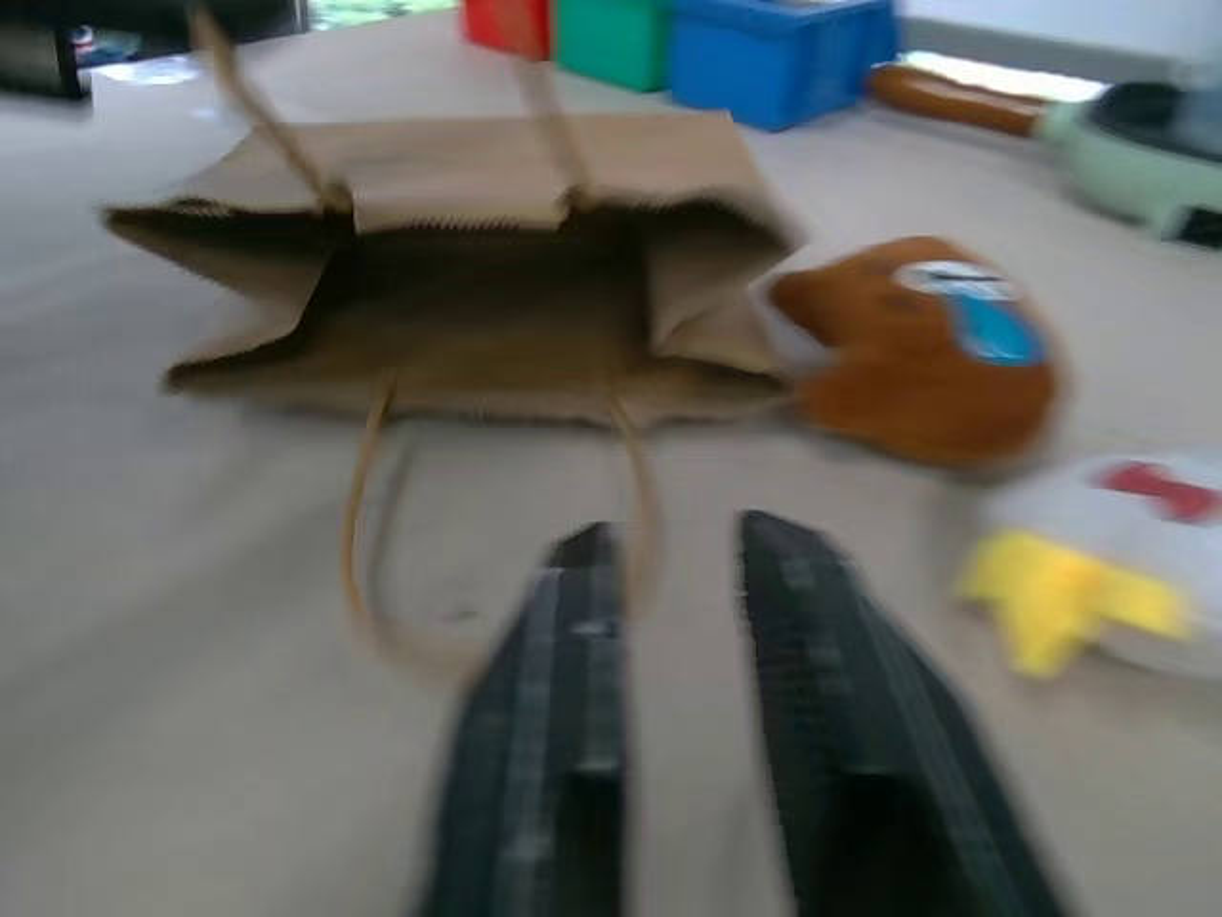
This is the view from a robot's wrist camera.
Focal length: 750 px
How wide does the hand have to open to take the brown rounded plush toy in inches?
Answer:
That'd be about 3.0 inches.
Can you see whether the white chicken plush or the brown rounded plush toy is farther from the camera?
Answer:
The brown rounded plush toy is further away.
